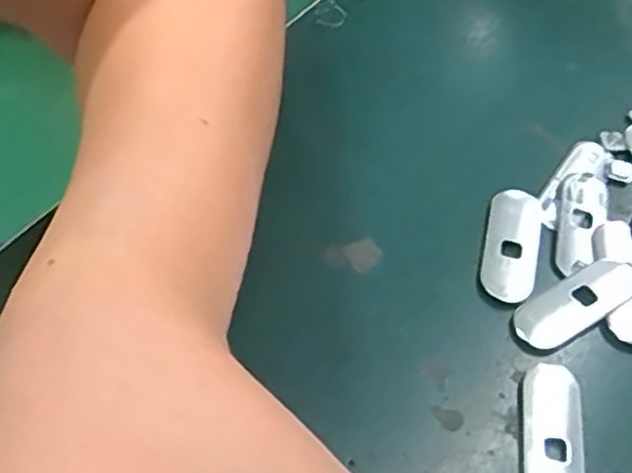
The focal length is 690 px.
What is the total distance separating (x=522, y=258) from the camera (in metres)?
0.263

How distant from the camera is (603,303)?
25.3 centimetres

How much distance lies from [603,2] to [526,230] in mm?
158

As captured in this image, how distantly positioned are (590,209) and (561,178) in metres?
0.017

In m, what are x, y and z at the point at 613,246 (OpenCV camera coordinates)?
(0.112, 0.004, 0.268)

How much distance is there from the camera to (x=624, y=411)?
0.238 meters

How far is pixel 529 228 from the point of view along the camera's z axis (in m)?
0.273

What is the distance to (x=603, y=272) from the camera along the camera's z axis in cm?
25.8

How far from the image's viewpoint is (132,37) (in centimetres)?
20.3

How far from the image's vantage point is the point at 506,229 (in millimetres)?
268

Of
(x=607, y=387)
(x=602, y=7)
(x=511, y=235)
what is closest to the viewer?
(x=607, y=387)

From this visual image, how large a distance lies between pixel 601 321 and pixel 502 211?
5.4cm

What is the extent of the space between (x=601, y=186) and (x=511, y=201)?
0.128 feet

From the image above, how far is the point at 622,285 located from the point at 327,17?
182 millimetres

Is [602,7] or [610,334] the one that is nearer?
[610,334]

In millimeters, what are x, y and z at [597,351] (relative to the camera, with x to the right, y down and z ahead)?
(98, 40, 249)

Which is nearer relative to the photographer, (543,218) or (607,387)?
(607,387)

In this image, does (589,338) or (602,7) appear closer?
(589,338)

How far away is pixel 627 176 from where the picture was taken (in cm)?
29.0

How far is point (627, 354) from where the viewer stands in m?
0.248

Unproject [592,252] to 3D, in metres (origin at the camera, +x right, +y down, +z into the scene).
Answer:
(0.103, 0.006, 0.267)

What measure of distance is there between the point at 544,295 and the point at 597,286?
19 millimetres

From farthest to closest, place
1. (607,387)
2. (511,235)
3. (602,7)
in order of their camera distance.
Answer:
(602,7), (511,235), (607,387)
